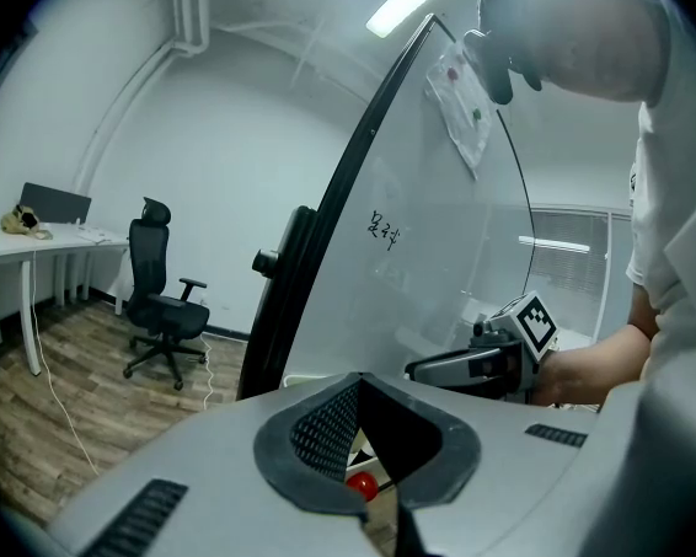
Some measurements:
**what is distance between pixel (x=435, y=128) and pixel (x=492, y=233)
In centimetres, please. Return JSON.**
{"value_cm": 30.8}

**what is distance between pixel (x=392, y=233) and pixel (x=474, y=140)
In centimetres, please. Return JSON.**
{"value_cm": 30.5}

**what is distance between pixel (x=405, y=197) and pixel (x=449, y=331)
In centimetres, please. Return JSON.**
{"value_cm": 29.6}

**please estimate depth for pixel (x=449, y=331)
In centimetres, please. Return JSON.**
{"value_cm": 35.7}

**whats closer to the camera pixel (x=458, y=273) or pixel (x=435, y=128)
Return JSON.**
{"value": "pixel (x=435, y=128)"}

**between pixel (x=492, y=233) and pixel (x=405, y=197) which is further from camera
Return JSON.**
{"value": "pixel (x=492, y=233)"}

**pixel (x=392, y=233) or pixel (x=474, y=140) nearer to camera
Return JSON.**
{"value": "pixel (x=392, y=233)"}

